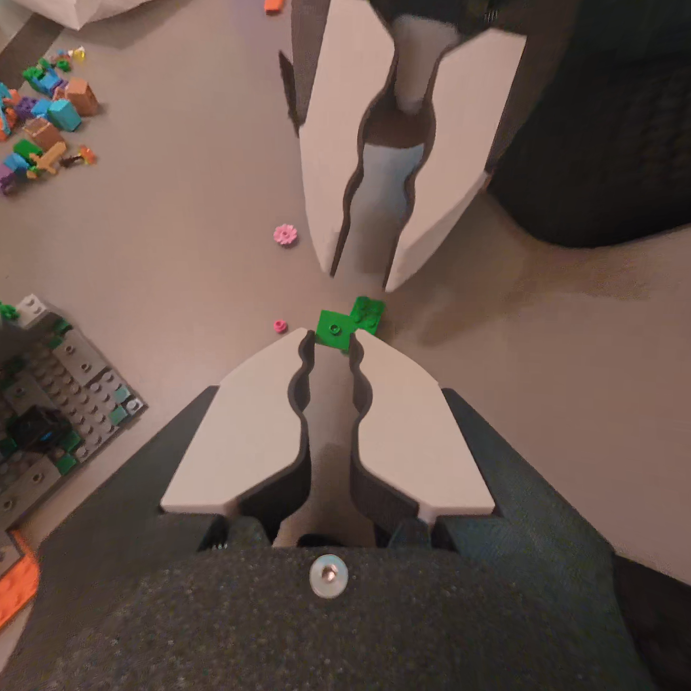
Which is further off, pixel column 631, row 68 or pixel column 340, row 237? Answer in a sentence.
Pixel column 631, row 68 is the more distant one.

Along the viewing direction, how far away is pixel column 50, row 187? Tell me briefly.
Roughly 23.6 centimetres.

Need to know if pixel column 201, row 322 is further from the camera than pixel column 647, row 602. Reply YES or NO.
YES

